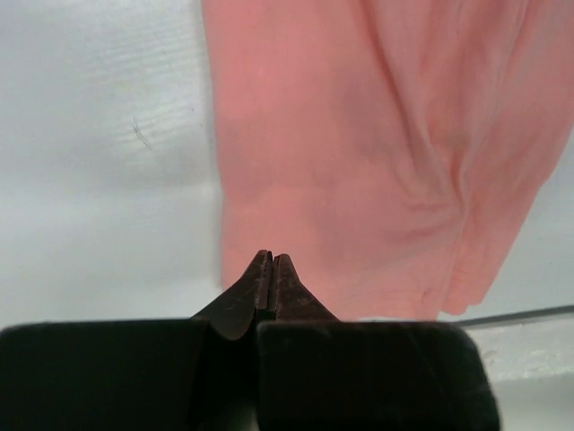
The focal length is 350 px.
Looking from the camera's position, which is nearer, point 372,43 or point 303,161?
point 372,43

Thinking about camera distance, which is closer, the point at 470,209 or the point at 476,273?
the point at 470,209

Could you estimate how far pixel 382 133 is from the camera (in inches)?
6.72

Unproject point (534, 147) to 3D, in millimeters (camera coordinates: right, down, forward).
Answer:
(132, -39, 187)

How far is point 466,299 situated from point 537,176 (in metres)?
0.09

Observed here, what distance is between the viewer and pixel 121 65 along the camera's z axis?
0.501ft

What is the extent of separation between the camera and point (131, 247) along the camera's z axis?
0.21 meters

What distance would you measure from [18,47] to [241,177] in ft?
0.36

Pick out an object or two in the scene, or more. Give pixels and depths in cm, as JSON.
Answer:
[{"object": "salmon-pink t-shirt", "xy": [359, 162], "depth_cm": 18.0}, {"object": "table", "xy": [99, 135], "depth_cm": 17.0}]

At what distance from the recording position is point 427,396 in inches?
1.18

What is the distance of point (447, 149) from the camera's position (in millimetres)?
178

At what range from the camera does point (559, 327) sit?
0.914 ft

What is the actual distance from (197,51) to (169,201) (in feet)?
0.26

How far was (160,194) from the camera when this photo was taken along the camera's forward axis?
0.19 meters

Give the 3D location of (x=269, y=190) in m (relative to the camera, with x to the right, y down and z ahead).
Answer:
(-0.011, -0.016, 0.186)

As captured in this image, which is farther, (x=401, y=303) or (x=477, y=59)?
(x=401, y=303)

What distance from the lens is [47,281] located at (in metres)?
0.22

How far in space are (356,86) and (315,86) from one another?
19mm
